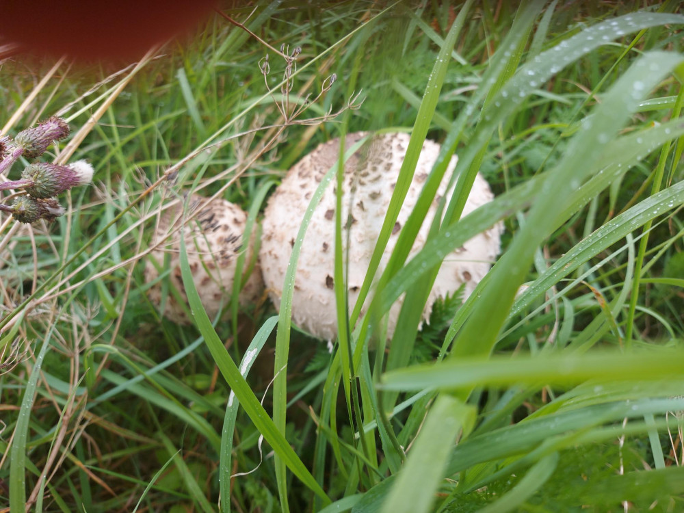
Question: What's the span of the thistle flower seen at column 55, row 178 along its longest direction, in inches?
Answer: 1 in end to end.

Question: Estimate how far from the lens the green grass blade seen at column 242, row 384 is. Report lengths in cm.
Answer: It's about 19 cm away.

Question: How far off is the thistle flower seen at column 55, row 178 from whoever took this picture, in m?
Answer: Around 0.19 m.

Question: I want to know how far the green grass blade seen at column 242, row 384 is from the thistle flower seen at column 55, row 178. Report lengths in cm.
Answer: Just about 9 cm.

